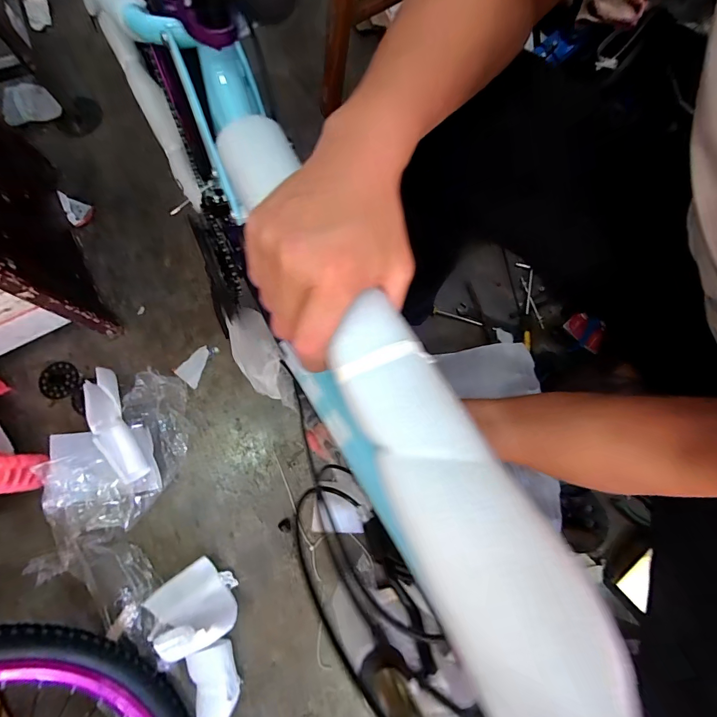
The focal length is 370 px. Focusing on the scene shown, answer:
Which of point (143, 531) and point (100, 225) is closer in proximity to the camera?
point (143, 531)

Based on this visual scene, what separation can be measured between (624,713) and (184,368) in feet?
2.582

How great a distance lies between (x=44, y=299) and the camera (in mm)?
591

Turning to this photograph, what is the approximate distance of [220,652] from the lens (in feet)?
2.102

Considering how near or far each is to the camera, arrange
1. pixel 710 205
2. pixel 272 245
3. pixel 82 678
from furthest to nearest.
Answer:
pixel 82 678
pixel 710 205
pixel 272 245

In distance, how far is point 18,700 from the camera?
2.131 feet

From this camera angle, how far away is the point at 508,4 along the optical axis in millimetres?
259

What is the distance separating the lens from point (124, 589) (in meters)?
0.660

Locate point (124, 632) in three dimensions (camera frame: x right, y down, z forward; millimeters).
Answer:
(-407, 477, 654)

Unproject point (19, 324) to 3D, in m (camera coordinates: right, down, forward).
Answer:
(-0.636, -0.065, 0.707)

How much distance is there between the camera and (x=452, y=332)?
0.800 metres

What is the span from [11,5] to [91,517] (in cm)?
107.7

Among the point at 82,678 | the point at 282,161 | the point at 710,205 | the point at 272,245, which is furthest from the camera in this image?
the point at 82,678

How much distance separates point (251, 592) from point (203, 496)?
0.644 feet

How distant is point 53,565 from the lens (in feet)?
2.245

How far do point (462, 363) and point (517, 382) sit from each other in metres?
0.110

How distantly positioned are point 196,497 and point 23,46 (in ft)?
3.164

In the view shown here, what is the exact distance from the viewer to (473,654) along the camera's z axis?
0.571 feet

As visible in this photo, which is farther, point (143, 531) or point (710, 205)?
point (143, 531)

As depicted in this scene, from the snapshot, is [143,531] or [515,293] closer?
[143,531]

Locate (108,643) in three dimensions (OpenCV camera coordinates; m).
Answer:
(-0.404, 0.460, 0.607)

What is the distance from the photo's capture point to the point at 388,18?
836mm

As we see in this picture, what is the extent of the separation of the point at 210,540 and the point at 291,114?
36.90 inches
